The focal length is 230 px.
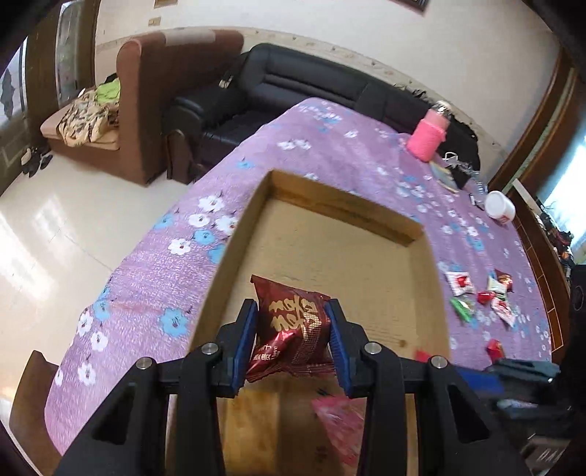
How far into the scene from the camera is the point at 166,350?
0.425 feet

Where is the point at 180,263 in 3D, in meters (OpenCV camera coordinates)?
(-0.092, 0.014, 0.172)

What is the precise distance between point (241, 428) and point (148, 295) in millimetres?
119

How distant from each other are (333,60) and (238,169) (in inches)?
61.51

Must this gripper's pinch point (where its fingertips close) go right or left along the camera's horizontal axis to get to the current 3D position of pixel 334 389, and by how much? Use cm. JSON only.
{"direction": "right", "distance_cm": 3.3}

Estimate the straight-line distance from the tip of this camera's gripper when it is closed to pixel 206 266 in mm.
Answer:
87

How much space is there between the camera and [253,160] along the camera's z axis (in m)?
0.28

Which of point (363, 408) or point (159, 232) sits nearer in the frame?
point (363, 408)

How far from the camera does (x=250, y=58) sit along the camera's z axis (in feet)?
3.55

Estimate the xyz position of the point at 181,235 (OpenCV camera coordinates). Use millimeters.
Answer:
(-100, -10, 188)

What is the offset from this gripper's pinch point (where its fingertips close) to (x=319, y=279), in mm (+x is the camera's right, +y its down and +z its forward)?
(26, -5, 76)

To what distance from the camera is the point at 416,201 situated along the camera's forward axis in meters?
0.36

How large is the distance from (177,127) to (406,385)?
1.32 meters

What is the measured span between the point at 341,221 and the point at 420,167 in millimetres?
386

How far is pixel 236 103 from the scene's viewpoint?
112.2 cm

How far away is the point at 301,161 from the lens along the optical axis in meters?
0.32

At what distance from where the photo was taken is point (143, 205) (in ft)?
3.58

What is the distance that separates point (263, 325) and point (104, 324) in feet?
0.44

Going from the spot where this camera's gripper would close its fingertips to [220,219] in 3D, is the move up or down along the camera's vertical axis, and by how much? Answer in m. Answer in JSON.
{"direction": "up", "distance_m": 0.061}

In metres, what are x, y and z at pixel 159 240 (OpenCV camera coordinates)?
(-0.120, -0.006, 0.180)

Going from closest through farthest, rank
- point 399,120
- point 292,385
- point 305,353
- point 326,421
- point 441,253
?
point 305,353 < point 326,421 < point 292,385 < point 441,253 < point 399,120

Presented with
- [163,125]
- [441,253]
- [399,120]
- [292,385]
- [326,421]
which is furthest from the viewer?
[399,120]

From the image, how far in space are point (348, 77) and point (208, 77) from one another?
877 millimetres

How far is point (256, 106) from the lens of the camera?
1.23m

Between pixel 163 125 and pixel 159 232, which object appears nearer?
pixel 159 232

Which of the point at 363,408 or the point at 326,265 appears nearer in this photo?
the point at 363,408

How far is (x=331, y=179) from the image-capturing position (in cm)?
31.3
